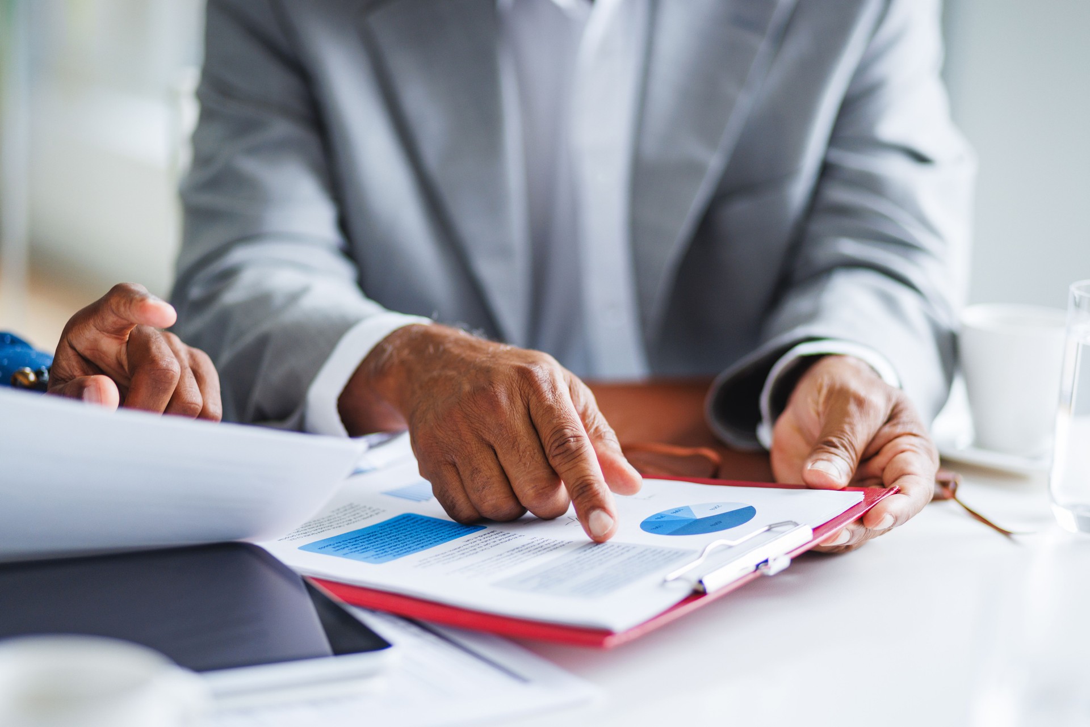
**Question:** What distance is there between the clipboard metal clip @ (754, 559) and the white ceramic cup @ (1013, 375)?
**Answer:** The estimated distance from the white ceramic cup @ (1013, 375) to the clipboard metal clip @ (754, 559) is 14.7 inches.

**Question:** In this picture, how far from the camera is the white shirt cuff @ (817, 351)?
**Answer:** The estimated depth of the white shirt cuff @ (817, 351) from the camera is 33.0 inches.

**Question:** In terms of depth, which comes first from the camera: the white ceramic cup @ (1013, 375) or the red clipboard @ (586, 633)?
**Answer:** Between the white ceramic cup @ (1013, 375) and the red clipboard @ (586, 633), the one that comes first in depth is the red clipboard.

**Question:** Between the white paper document @ (536, 549) and the red clipboard @ (586, 633), how far is it?
**Answer:** The real-world distance between the red clipboard @ (586, 633) and the white paper document @ (536, 549) is approximately 3.7 inches.

**Question:** Say which is nearer to the lens: point (38, 451) or the white paper document @ (536, 549).
**Answer:** Comparing how far point (38, 451) and the white paper document @ (536, 549) are from the camera, the nearer is point (38, 451).

**Question:** Is the clipboard metal clip @ (754, 559) set back farther from the camera than point (710, 139)?
**Answer:** Nope.

**Question:** Does the gap between the lens and point (353, 57) exceed 20 inches?
**Answer:** Yep.

**Question:** How long would a straight line from the white shirt cuff @ (817, 351) to point (38, 451) be?
**Answer:** Going straight from the white shirt cuff @ (817, 351) to point (38, 451) covers 19.4 inches.

